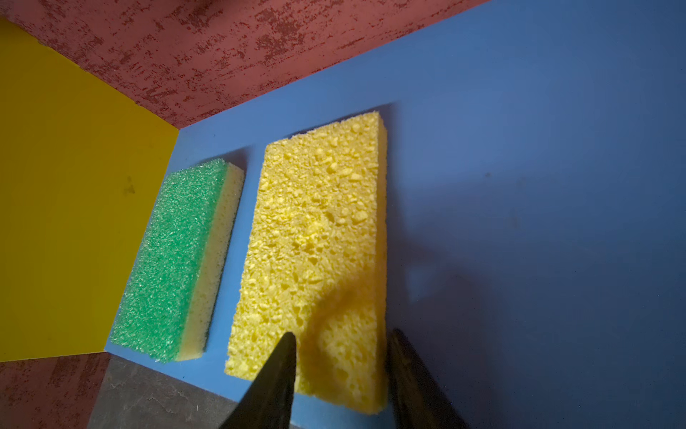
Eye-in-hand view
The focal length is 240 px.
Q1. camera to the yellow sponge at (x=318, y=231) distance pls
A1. Roughly 11.4 centimetres.

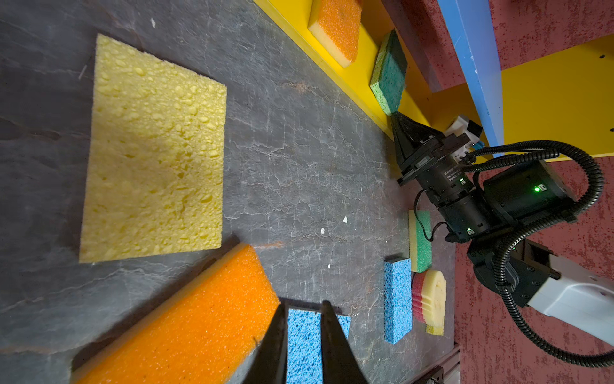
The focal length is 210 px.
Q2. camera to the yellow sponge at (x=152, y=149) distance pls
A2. Roughly 13.7 centimetres.

